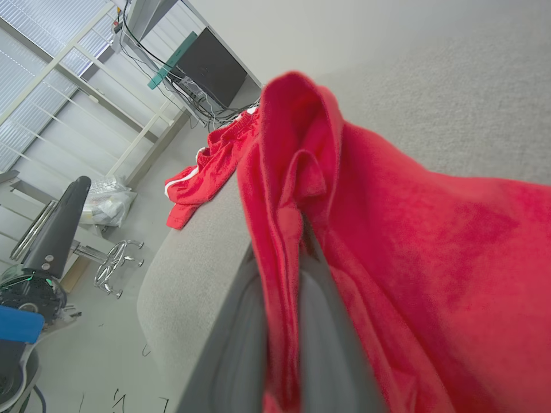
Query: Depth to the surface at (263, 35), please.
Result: 0.855 m.
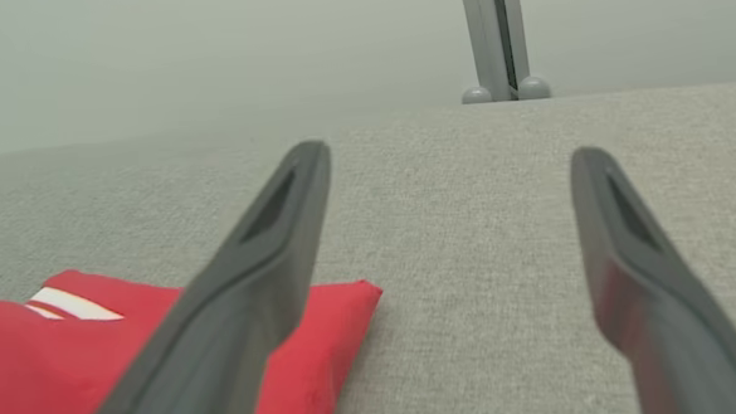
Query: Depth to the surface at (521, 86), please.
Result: 0.731 m.
